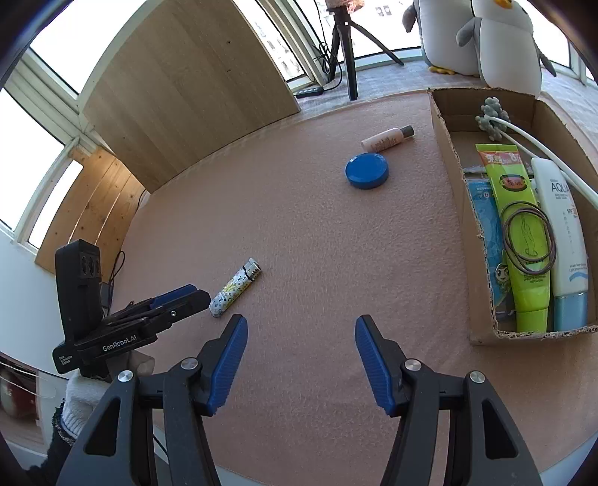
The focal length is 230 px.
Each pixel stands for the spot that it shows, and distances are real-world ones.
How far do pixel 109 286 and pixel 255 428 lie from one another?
0.572 m

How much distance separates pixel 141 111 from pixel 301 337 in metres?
0.621

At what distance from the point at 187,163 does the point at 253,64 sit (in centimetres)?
31.9

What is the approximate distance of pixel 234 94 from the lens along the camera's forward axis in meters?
0.368

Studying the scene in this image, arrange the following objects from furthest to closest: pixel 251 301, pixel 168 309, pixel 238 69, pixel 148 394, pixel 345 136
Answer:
pixel 238 69, pixel 345 136, pixel 251 301, pixel 168 309, pixel 148 394

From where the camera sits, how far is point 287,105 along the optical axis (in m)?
0.384

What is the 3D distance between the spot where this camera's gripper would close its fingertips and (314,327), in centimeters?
7.9

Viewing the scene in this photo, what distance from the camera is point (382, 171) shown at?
0.741 feet

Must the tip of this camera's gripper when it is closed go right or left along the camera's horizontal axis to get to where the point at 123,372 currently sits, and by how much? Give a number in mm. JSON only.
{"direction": "left", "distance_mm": 68}

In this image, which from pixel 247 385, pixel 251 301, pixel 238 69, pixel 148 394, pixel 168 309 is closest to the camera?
pixel 148 394

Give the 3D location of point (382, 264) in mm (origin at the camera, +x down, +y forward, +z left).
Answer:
(5, 198, -74)

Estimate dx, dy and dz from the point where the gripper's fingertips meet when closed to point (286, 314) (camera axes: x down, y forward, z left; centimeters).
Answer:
(1.8, 9.3, 1.5)

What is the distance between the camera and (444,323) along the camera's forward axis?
0.499 ft

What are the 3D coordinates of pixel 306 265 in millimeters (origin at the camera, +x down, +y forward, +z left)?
(7, 235, -7)

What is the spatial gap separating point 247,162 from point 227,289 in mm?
246

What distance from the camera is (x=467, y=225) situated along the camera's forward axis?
0.139 metres

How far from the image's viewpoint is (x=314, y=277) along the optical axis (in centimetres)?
22.6

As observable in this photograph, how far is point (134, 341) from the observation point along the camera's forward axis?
13.5 cm

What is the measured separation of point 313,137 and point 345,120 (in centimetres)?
6.0

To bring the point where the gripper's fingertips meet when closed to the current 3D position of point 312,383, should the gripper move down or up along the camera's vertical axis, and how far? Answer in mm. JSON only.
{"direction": "down", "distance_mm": 72}

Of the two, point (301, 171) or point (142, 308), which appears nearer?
point (142, 308)

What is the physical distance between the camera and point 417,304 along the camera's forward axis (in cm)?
16.9

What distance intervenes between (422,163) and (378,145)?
5.8 cm

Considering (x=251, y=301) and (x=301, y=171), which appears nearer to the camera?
(x=251, y=301)

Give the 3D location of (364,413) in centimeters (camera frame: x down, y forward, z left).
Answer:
(12.3, 15.0, -5.1)

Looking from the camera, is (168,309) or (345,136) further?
(345,136)

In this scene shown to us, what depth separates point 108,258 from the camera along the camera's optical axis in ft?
1.749
